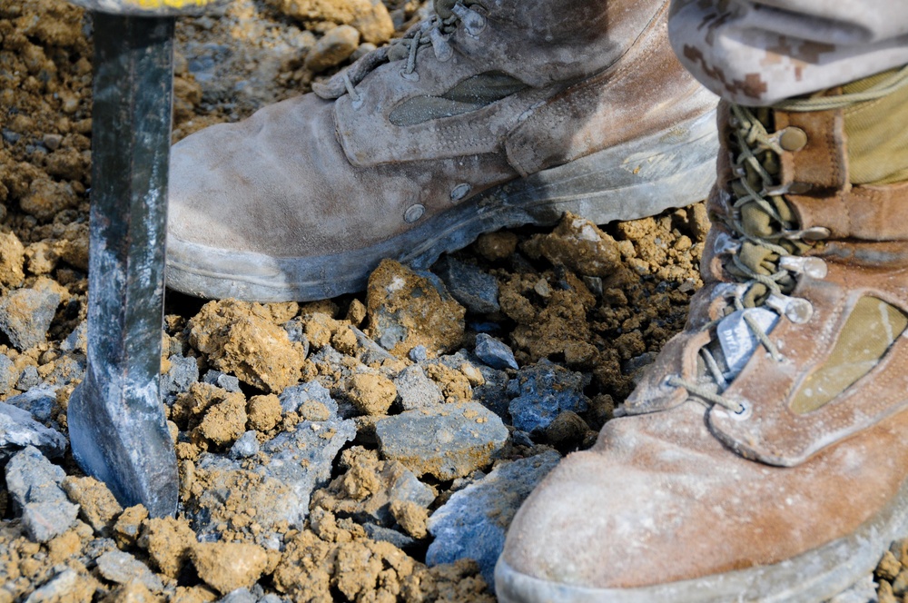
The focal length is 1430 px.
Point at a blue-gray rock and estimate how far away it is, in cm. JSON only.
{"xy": [271, 479], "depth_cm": 61.7}
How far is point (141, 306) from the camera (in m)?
0.587
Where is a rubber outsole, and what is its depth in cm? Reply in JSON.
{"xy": [489, 211], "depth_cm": 78.3}
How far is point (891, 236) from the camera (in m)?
0.590
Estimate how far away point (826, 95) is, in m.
0.566
